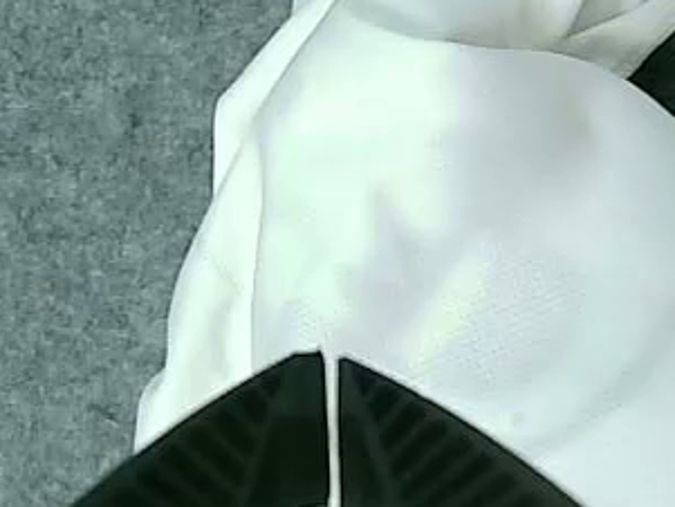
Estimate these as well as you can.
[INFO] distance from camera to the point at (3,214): 282 millimetres
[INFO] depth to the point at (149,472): 109 millimetres
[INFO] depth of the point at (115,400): 280 millimetres
